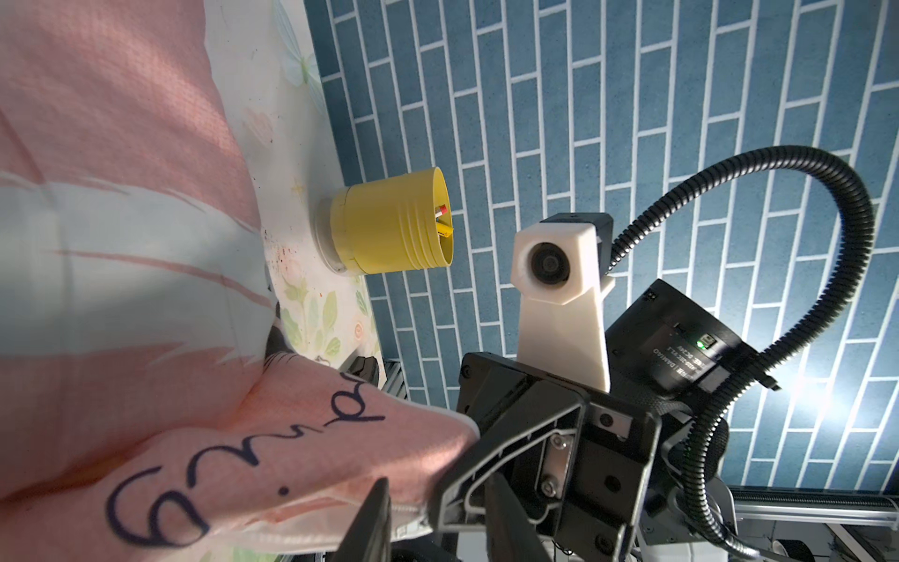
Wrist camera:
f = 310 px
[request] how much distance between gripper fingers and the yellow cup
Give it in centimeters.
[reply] 30cm
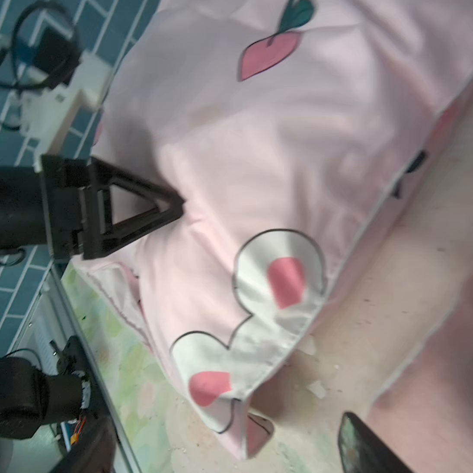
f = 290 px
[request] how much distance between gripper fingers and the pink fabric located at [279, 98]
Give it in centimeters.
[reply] 17cm
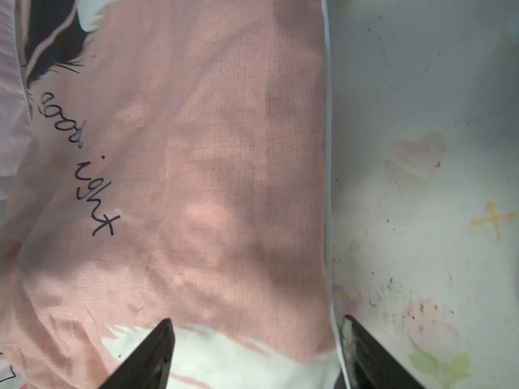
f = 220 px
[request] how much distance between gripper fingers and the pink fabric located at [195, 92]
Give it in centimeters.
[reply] 13cm
